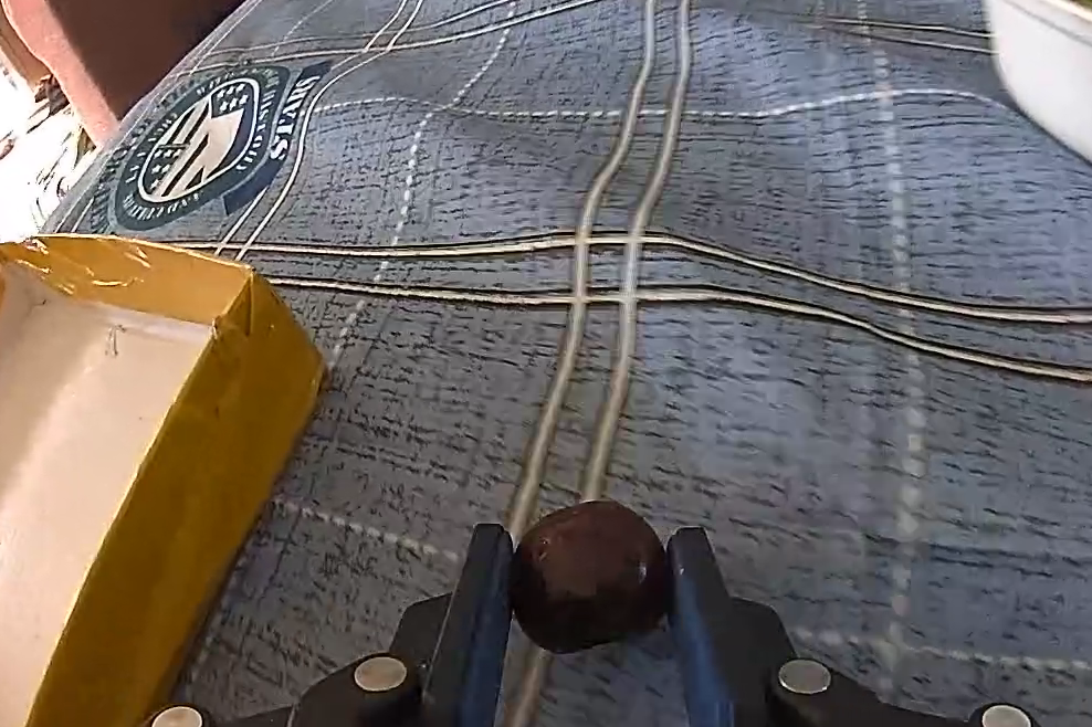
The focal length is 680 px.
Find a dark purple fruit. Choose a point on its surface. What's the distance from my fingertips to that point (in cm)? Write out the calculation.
Where the fingertips would meet: at (587, 556), depth ~ 12.9 cm
Dark purple fruit: at (589, 571), depth ~ 11.4 cm
Ahead = object depth - fingertip depth = 11.4 - 12.9 = -1.5 cm
Right of the fingertips ~ 0.0 cm
Down from the fingertips ~ -0.2 cm
Total distance = sqrt(ahead**2 + right**2 + down**2) = sqrt((-1.5)**2 + 0.0**2 + (-0.2)**2) = 1.5 cm
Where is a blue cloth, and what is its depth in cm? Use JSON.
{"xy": [638, 172], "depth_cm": 19.5}
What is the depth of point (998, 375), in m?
0.135
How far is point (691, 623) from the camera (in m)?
0.095
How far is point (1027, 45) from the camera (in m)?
0.140
